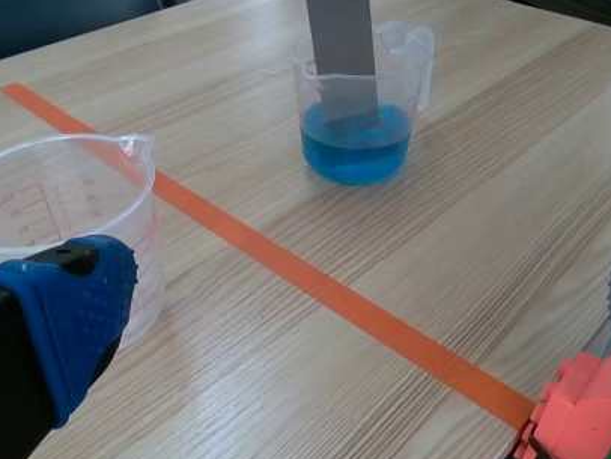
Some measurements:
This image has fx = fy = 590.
> Is the plate at (x=339, y=9) farther from the camera than the spot at pixel (x=274, y=83), or is it the other way around?
The spot at pixel (x=274, y=83)
> How long would a straight line from the blue solution cup at (x=358, y=128) to the plate at (x=339, y=9) be?
About 7.6 centimetres
> What's the range from the camera to the blue solution cup at (x=358, y=128)?
About 39.3 centimetres
> How far does the spot at pixel (x=20, y=59) lie from the point of view of this shot?
About 60.8 centimetres
> If you measured from the camera, would the spot at pixel (x=527, y=121) or the spot at pixel (x=349, y=205) be closer?
The spot at pixel (x=349, y=205)
> Report the depth value at the spot at pixel (x=453, y=42).
About 64.3 centimetres
> Tell me which of the spot at pixel (x=155, y=295) and the spot at pixel (x=270, y=211) sits nearer to the lens.
The spot at pixel (x=155, y=295)
